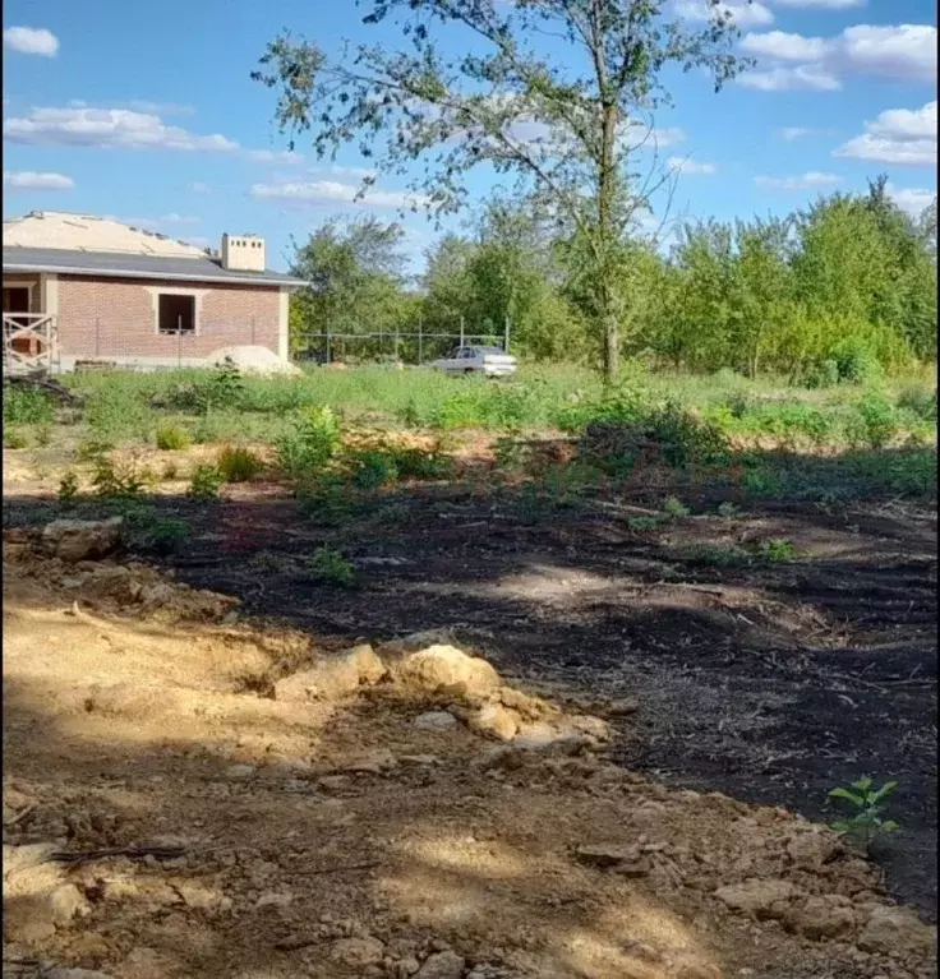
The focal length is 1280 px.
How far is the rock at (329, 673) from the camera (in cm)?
421.5
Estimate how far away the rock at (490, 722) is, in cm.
386.3
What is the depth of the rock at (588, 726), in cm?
391.4
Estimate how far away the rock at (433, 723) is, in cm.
390.0
